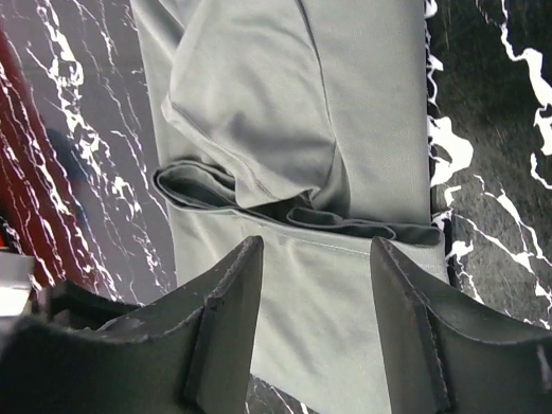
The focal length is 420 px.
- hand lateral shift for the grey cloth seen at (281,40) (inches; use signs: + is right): -0.9
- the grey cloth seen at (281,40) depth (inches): 10.3
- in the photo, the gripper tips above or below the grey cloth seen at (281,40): below
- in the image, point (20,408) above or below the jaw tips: below
